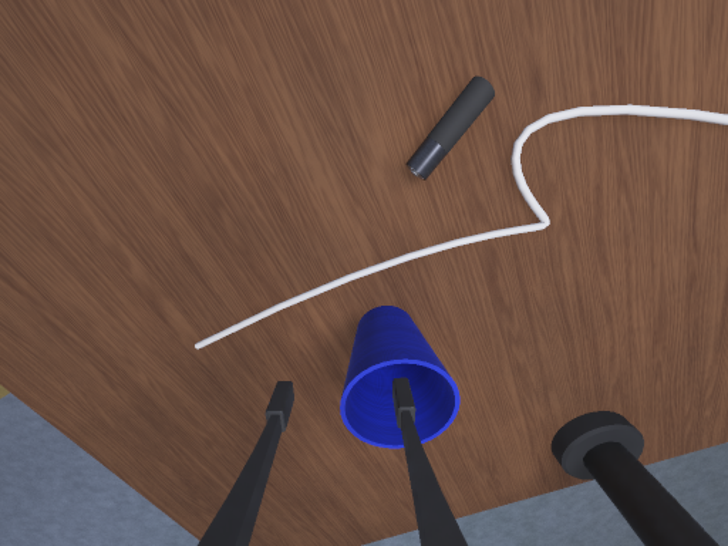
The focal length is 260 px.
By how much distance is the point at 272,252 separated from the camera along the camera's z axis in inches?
8.39

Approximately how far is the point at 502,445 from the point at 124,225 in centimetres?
43.5

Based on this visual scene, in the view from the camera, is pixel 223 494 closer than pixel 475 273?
No

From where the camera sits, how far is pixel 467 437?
0.991ft

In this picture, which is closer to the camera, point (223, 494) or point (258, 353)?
point (258, 353)

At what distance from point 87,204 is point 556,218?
359 mm

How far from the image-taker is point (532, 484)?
33.9 cm

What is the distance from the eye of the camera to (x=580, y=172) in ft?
0.649

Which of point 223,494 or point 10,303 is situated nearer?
point 10,303

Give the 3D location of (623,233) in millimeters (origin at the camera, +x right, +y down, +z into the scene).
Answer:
(214, -32, 217)

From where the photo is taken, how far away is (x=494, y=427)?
0.297 metres

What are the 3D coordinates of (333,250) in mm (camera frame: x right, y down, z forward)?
(-25, -18, 214)

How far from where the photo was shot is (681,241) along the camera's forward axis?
0.221 m

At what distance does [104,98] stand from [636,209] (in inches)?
15.47

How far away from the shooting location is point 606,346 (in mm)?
260

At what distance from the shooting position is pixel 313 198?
0.198 meters

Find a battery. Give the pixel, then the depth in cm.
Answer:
(451, 127), 16.8 cm

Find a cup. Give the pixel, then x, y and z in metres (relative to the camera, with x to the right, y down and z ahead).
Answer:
(374, 390), at (0.009, 0.095, 0.212)

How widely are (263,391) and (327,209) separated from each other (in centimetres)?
19.6
